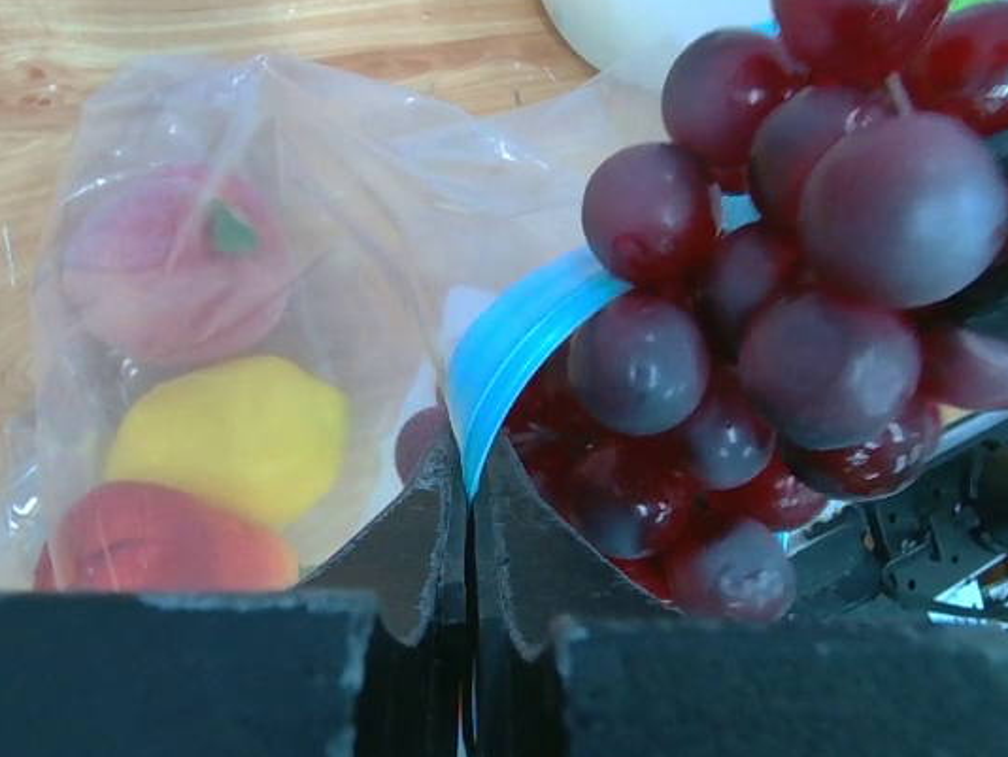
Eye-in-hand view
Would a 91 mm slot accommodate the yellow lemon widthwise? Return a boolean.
True
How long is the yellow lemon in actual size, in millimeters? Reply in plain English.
Approximately 83 mm.
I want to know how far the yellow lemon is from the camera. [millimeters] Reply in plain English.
Close to 319 mm.
